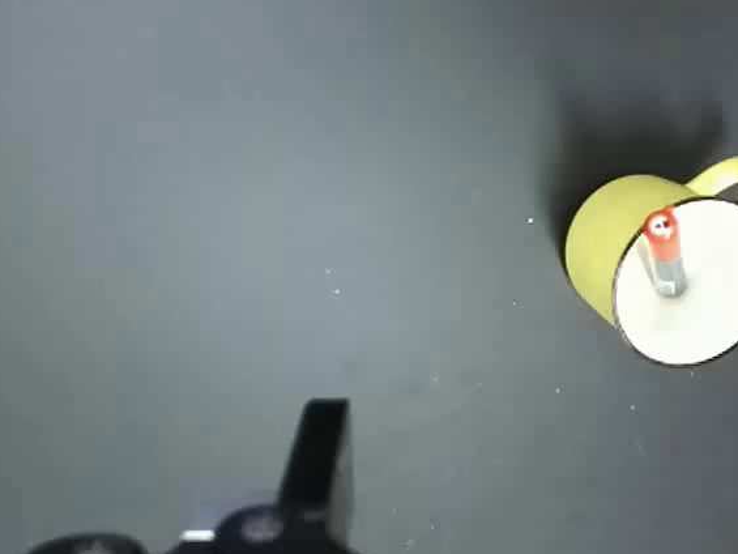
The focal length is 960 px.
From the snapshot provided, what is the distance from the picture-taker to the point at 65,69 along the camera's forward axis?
1.606 ft

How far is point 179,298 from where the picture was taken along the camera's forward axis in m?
0.535

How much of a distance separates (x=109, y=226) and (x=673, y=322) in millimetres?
303

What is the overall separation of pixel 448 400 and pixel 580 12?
0.786 feet

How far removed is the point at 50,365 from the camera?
532mm

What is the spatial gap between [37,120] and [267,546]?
0.426m

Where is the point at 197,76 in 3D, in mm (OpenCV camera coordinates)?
(-87, -102, 503)

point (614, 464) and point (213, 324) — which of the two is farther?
point (614, 464)

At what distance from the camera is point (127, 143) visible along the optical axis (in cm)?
50.6

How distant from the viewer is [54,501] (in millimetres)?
556

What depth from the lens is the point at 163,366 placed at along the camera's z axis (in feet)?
1.787

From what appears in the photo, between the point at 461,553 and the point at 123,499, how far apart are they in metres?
0.219

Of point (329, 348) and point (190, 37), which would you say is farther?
point (329, 348)

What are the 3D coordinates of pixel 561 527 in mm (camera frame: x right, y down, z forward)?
(130, 169, 634)

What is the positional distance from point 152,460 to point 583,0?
0.357 metres

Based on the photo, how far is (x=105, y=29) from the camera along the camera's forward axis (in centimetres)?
48.8

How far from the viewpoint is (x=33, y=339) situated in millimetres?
526

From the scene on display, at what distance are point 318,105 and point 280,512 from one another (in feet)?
1.373

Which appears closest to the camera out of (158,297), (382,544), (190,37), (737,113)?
(190,37)

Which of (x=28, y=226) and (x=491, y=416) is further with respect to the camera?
(x=491, y=416)

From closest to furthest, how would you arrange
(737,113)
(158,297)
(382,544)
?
(158,297)
(737,113)
(382,544)

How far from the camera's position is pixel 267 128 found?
1.697ft

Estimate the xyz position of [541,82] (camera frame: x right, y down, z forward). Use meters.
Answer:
(0.097, -0.109, 0.539)
